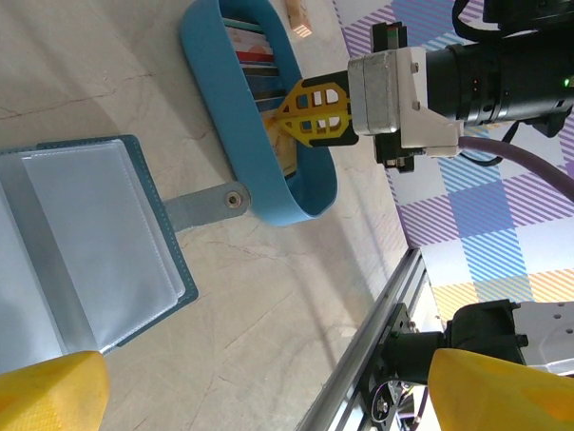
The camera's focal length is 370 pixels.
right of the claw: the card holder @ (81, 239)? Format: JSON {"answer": false}
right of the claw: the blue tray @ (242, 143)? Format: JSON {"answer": false}
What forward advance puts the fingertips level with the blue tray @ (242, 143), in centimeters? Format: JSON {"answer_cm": 20}
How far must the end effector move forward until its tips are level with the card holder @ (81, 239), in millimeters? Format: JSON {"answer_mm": 85}
